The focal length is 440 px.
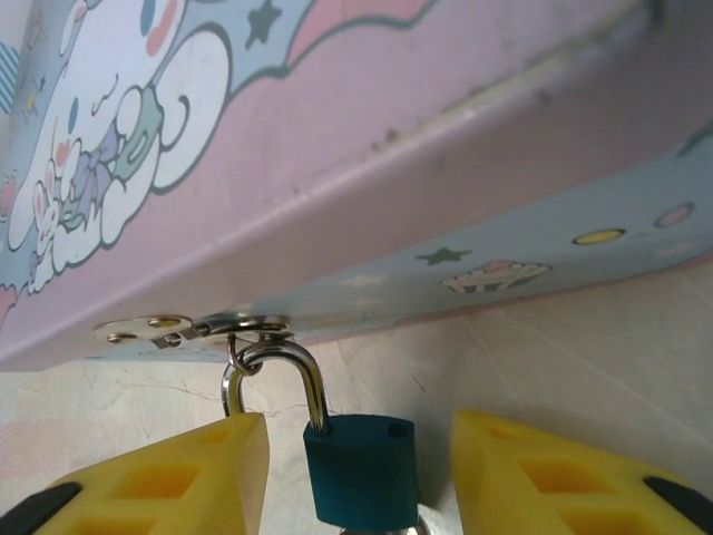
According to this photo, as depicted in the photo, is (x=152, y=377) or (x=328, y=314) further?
(x=152, y=377)

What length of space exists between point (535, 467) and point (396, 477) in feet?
0.108

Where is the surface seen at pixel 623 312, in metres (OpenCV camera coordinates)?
(0.052, 0.008, 0.084)

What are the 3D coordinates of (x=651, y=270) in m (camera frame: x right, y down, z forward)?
(0.054, 0.000, 0.078)

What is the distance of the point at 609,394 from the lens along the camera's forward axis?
0.271 feet

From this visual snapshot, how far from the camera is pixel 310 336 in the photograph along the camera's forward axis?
4.72 inches

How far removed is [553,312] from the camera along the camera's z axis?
9.2 cm

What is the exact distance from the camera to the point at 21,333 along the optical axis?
0.088 m

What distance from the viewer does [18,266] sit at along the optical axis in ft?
0.324

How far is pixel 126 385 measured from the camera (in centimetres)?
22.9

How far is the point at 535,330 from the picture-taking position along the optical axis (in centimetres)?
9.4

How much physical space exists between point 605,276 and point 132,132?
8.5 cm

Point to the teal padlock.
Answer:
[362, 469]

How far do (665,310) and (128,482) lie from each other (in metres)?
0.095

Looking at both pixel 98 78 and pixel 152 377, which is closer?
pixel 98 78

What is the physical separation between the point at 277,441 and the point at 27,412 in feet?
1.046

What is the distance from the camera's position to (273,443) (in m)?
0.144

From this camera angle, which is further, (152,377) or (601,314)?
(152,377)
